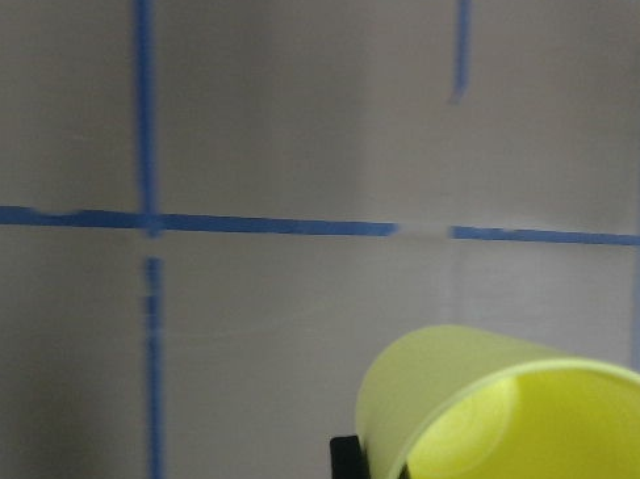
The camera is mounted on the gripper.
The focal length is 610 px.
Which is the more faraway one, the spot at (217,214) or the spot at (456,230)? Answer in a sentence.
Of the spot at (217,214) and the spot at (456,230), the more distant from the viewpoint is the spot at (456,230).

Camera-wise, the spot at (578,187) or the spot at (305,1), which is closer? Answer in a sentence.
When the spot at (578,187) and the spot at (305,1) are compared by distance to the camera, the closer is the spot at (305,1).

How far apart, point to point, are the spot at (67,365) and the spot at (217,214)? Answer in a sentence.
The distance from the spot at (67,365) to the spot at (217,214) is 5.0 inches.

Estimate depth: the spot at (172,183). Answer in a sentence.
The photo places the spot at (172,183) at a depth of 14.9 inches.

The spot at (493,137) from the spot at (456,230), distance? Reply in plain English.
Straight-line distance, the spot at (493,137) to the spot at (456,230): 3.3 inches.

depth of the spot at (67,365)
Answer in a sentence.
From the lens, the spot at (67,365) is about 14.0 inches away.

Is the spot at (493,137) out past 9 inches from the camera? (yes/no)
Yes

